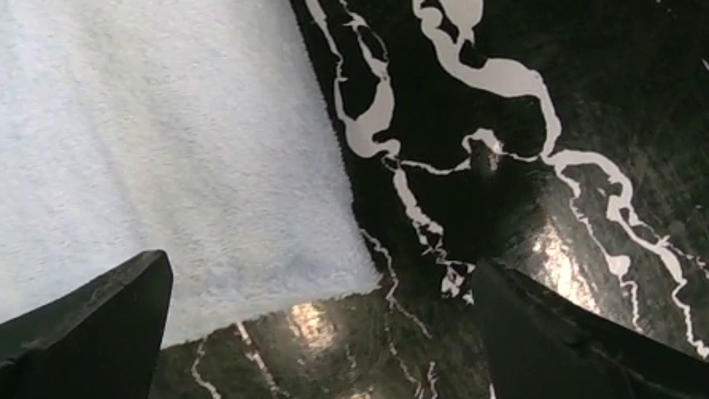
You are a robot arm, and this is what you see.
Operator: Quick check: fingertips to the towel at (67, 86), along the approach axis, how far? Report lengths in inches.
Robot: 3.2
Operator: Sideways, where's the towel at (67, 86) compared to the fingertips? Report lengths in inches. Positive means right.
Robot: -3.5
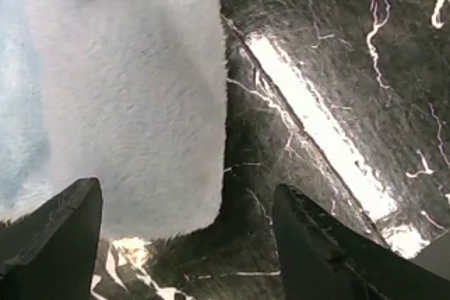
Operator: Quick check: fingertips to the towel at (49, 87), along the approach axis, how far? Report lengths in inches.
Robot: 1.6
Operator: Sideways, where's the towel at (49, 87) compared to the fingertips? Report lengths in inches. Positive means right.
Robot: -1.7
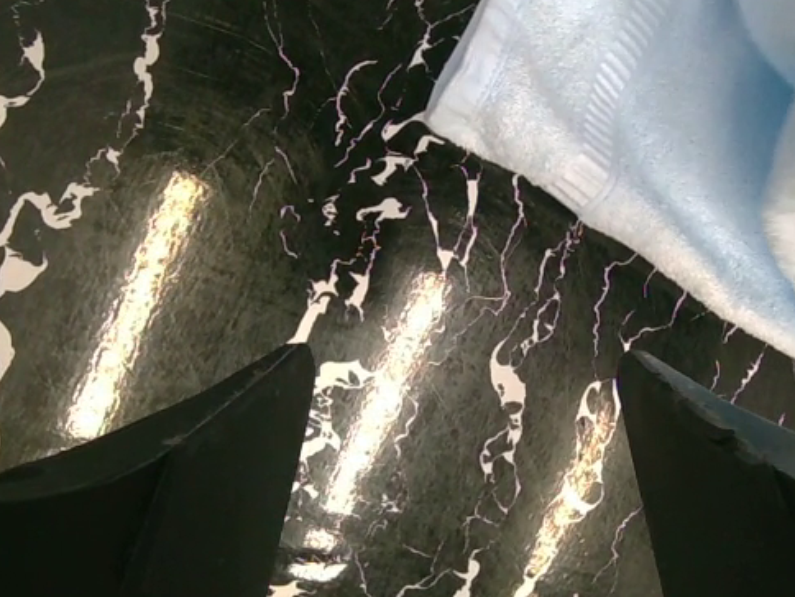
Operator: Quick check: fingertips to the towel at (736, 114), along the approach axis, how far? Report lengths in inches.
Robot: 7.4
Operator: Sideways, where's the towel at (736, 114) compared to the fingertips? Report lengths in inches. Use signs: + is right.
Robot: +5.2
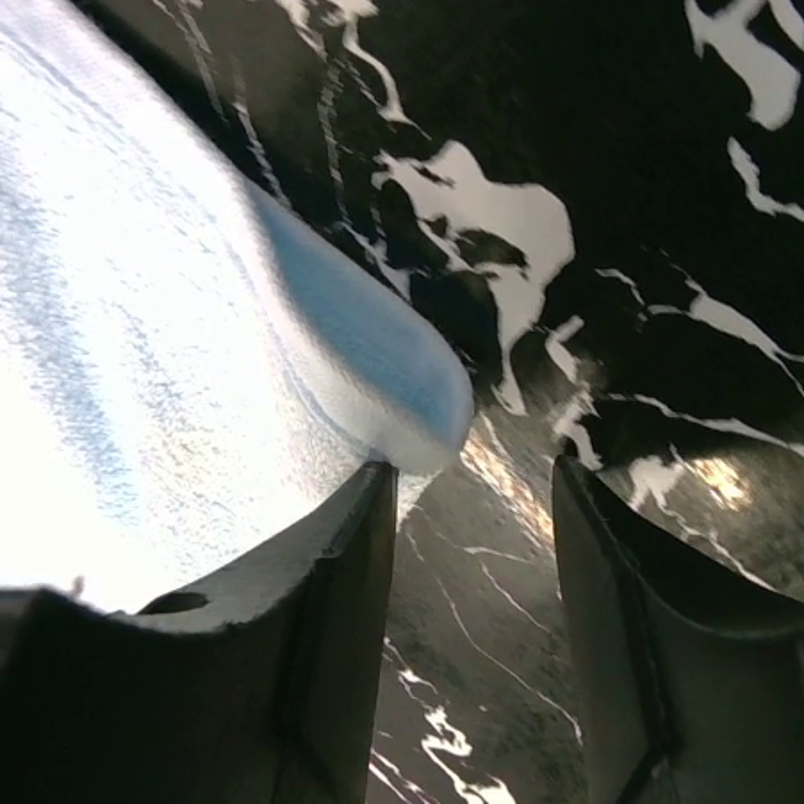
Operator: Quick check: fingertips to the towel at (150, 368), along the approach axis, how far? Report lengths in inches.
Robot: 1.0
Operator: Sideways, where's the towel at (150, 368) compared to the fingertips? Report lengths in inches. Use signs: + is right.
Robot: -2.9
